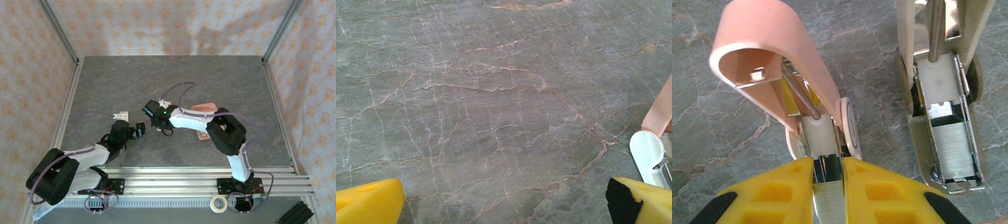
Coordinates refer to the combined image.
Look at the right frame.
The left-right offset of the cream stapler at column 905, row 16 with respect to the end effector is 20 mm to the right.
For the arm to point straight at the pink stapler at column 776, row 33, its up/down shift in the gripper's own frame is 60 mm up.
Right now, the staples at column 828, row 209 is 16 mm from the gripper tips.
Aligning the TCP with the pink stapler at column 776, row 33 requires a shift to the left.
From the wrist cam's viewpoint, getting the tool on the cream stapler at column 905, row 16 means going up.
